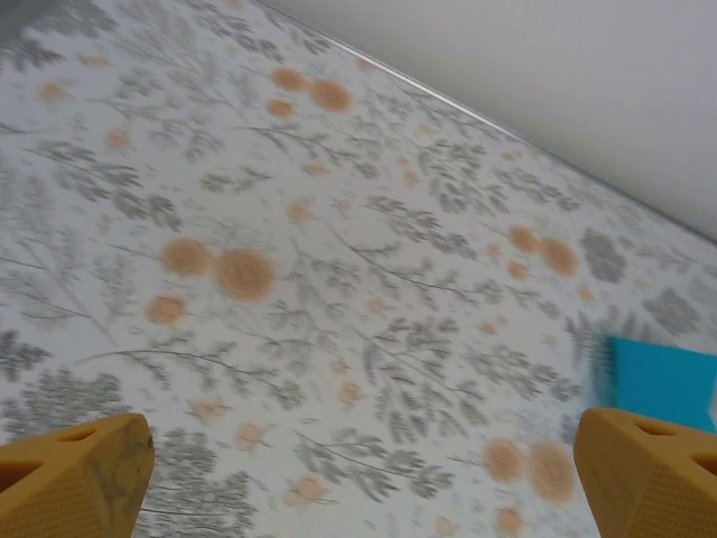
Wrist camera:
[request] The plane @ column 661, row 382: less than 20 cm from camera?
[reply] No
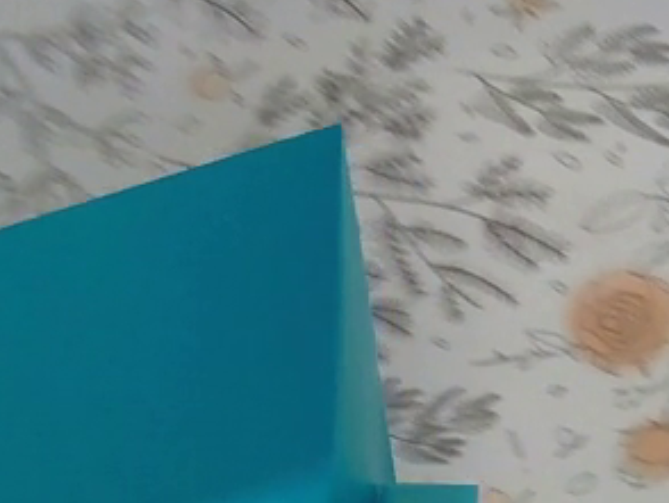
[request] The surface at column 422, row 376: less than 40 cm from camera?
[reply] Yes
